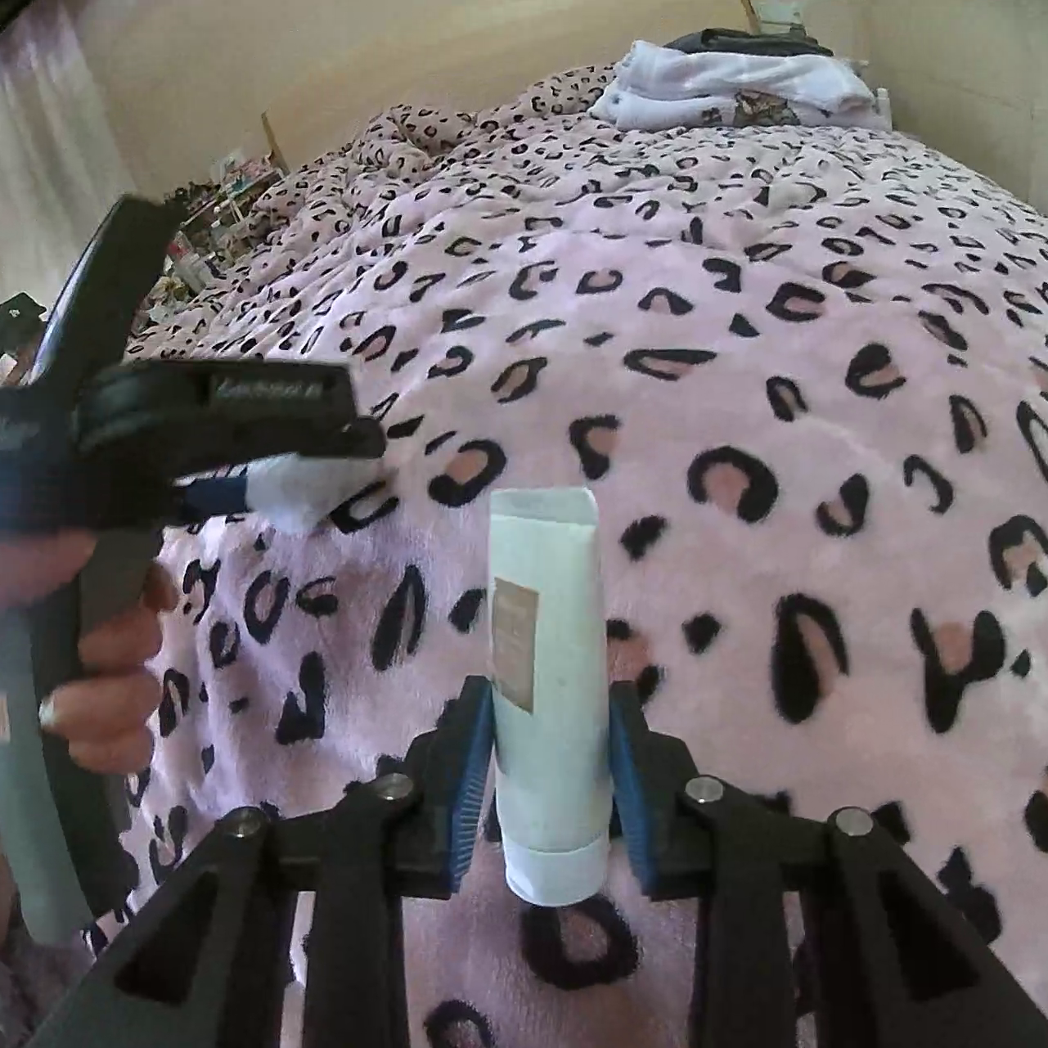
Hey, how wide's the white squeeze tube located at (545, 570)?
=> 25 millimeters
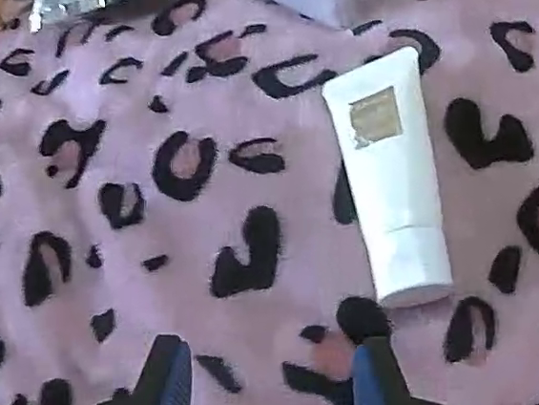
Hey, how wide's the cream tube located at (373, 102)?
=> 34 millimeters
